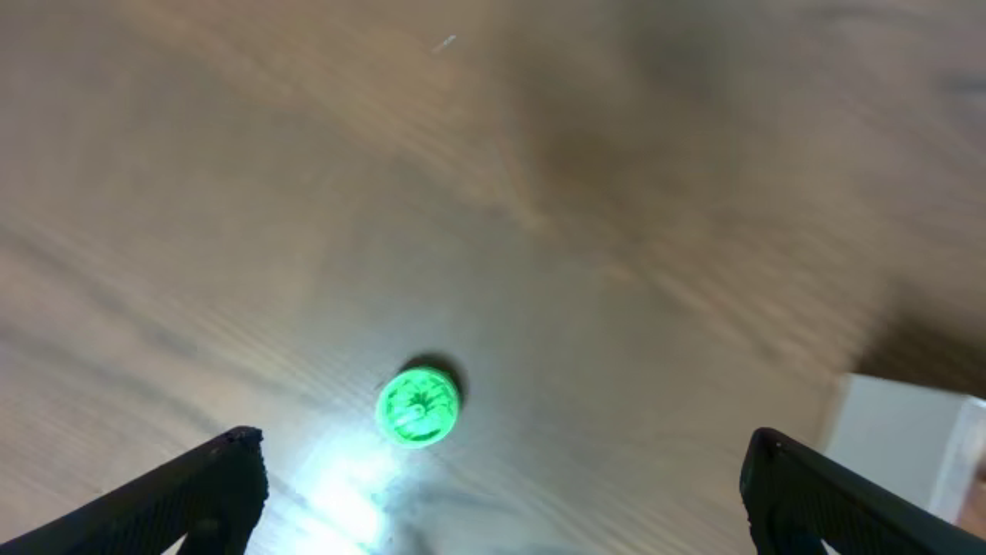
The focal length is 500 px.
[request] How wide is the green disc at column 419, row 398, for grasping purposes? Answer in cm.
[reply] 5.5 cm
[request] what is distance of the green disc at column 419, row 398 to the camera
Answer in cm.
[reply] 33.4 cm
